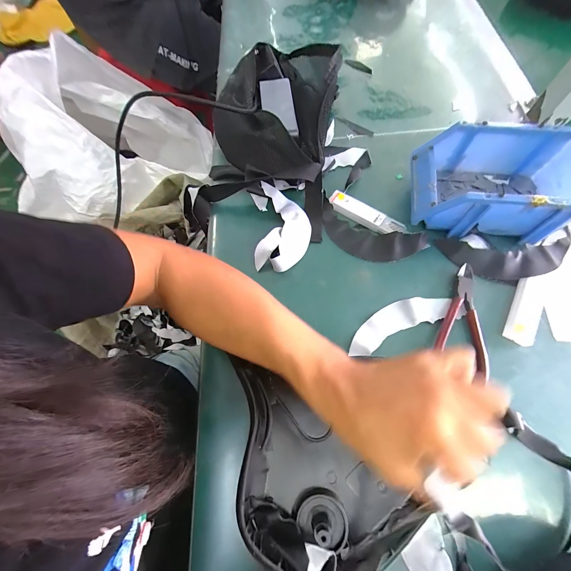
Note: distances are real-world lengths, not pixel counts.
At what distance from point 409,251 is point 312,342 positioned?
209 millimetres

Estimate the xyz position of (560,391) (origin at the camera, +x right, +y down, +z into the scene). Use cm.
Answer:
(28.9, 11.2, 28.9)

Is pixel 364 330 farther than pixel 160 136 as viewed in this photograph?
No

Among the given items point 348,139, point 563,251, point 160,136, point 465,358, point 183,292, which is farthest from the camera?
point 160,136

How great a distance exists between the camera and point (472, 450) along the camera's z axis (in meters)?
0.162

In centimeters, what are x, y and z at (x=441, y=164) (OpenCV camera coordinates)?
(22.0, -17.1, 38.6)

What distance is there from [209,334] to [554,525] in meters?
0.353

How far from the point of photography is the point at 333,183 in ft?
1.353

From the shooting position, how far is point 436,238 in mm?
357

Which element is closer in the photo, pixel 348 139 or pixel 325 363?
pixel 325 363

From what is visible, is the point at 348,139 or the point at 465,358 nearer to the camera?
the point at 465,358

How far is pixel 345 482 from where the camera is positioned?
229 millimetres

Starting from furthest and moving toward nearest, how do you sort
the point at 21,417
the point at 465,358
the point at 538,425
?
the point at 538,425 > the point at 465,358 > the point at 21,417

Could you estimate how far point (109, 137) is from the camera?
115.4 cm

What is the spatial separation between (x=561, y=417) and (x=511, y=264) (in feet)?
0.551

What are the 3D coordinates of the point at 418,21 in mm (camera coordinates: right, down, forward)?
(336, -665, 691)

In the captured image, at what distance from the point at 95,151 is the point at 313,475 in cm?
102.7

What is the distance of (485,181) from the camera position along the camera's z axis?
0.379m

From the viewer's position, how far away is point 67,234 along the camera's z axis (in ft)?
0.643

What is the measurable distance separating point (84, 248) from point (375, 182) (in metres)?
0.376

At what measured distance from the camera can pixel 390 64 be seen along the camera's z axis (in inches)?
28.93

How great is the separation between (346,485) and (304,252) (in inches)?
9.95

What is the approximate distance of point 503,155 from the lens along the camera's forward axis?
367 mm
